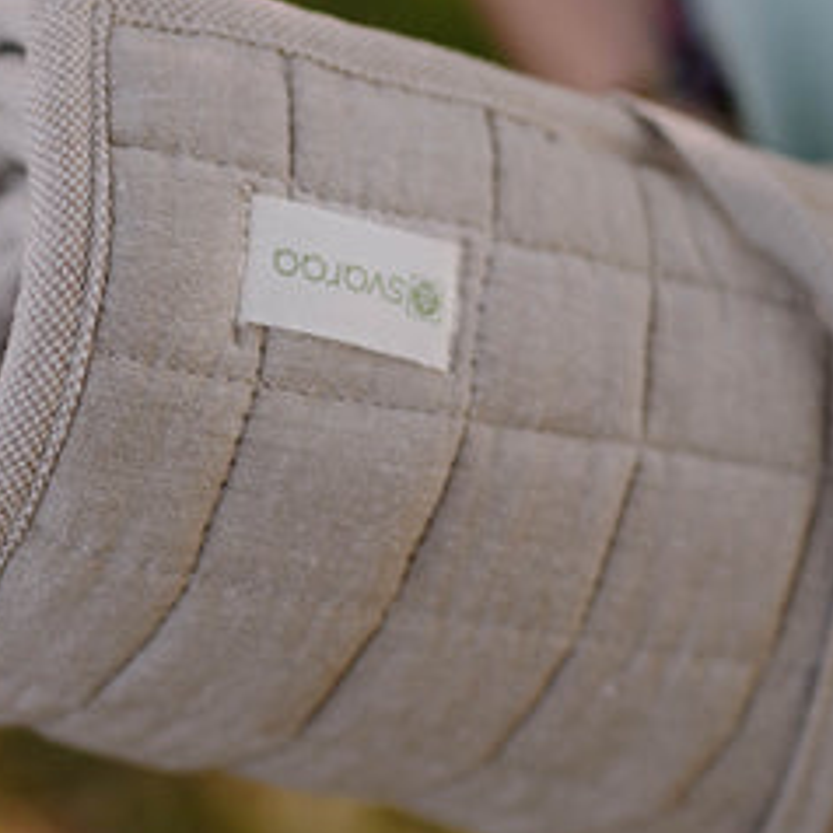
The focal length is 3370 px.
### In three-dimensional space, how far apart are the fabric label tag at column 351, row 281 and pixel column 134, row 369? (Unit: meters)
Best guess: 0.051 m.

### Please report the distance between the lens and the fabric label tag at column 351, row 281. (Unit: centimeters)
Close to 72.3 cm.

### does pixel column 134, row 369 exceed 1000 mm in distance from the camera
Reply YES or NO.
NO

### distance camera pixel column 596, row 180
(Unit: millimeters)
Roughly 766 mm from the viewpoint.

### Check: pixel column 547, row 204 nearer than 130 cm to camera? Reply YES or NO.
YES

